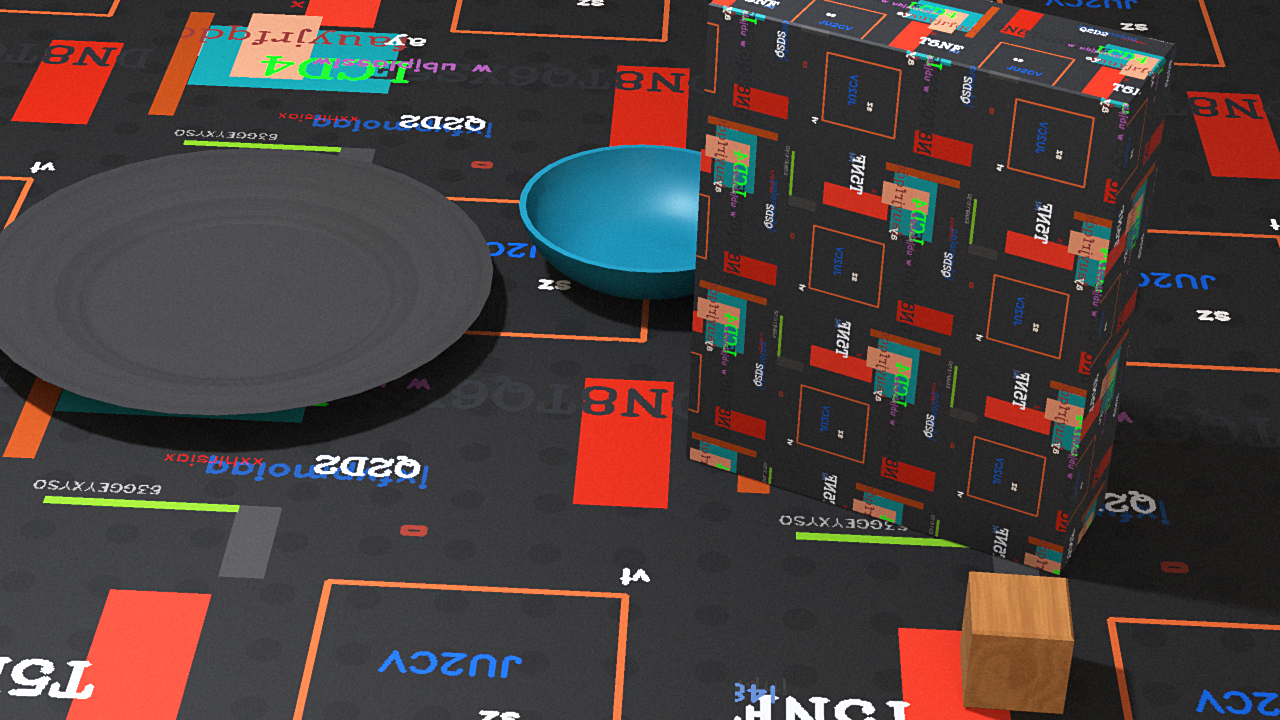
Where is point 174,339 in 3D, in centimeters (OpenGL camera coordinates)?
(-20.1, 0.9, -112.5)

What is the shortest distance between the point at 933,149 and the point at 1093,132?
62 mm

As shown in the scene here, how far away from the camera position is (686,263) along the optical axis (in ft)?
3.911

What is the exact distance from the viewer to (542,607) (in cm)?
98.4

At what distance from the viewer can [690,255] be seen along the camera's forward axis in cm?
119.8

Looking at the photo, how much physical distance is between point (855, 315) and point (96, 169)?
44.0 centimetres

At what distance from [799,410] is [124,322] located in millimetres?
309

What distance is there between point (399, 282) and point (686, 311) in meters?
0.129

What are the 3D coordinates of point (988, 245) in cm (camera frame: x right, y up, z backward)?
(12.8, 4.2, -95.2)

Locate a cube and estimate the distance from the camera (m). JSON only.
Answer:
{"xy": [1016, 642], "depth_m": 0.924}

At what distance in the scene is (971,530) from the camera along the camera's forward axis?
101.9 centimetres

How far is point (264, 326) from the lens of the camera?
3.727 feet

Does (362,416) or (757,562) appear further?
(362,416)

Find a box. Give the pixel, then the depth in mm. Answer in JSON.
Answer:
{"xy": [923, 259], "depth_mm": 968}

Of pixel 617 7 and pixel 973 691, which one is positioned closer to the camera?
pixel 973 691

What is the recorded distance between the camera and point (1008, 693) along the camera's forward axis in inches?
36.90

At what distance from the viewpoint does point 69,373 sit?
1081mm

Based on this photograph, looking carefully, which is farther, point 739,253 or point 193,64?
point 193,64

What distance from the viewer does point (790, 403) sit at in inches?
40.54
